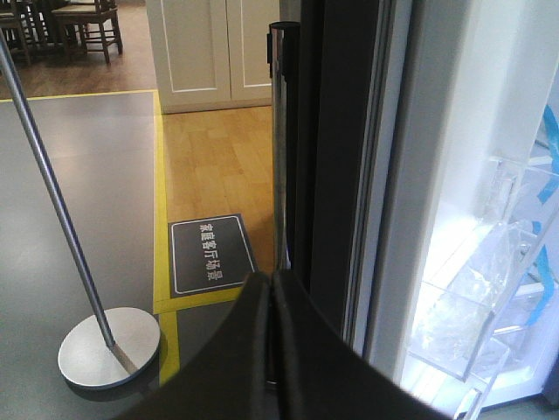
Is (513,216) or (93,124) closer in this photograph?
(513,216)

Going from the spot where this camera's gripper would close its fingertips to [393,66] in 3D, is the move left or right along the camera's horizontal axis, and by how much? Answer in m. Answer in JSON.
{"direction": "right", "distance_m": 0.075}

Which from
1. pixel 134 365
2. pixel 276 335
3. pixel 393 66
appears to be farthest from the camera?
pixel 134 365

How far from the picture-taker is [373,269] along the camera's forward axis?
34.5 cm

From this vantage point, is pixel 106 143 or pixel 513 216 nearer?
pixel 513 216

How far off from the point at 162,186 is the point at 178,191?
9.9cm

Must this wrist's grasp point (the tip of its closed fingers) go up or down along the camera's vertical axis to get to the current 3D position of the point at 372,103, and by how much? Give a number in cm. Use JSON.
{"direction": "up", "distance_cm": 8.6}

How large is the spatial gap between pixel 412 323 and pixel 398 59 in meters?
0.222

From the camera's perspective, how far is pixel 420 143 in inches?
11.20

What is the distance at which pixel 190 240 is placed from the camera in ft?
5.670

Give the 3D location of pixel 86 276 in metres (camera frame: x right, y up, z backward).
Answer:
(-0.456, -0.216, -1.090)

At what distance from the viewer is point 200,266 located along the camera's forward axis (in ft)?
5.213

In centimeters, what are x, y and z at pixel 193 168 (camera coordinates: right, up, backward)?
(-40.0, 11.8, -228.4)

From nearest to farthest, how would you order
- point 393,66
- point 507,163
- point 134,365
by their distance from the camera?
1. point 393,66
2. point 507,163
3. point 134,365

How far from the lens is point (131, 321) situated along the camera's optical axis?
1310 mm

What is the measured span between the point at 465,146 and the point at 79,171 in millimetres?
2193

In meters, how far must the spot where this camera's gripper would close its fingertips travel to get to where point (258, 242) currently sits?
1.598

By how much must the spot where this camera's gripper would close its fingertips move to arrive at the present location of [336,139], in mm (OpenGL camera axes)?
(47, 66, -180)

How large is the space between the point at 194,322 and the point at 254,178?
38.05 inches

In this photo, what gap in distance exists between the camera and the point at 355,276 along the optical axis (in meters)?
0.344

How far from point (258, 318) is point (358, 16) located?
0.720 feet

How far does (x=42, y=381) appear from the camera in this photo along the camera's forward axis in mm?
1191

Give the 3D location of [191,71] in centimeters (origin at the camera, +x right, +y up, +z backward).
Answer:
(-52.5, 81.0, -293.9)

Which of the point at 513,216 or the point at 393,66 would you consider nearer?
the point at 393,66

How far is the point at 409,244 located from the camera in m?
0.321

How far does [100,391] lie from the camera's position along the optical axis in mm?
1147

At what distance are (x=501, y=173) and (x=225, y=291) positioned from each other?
1094 millimetres
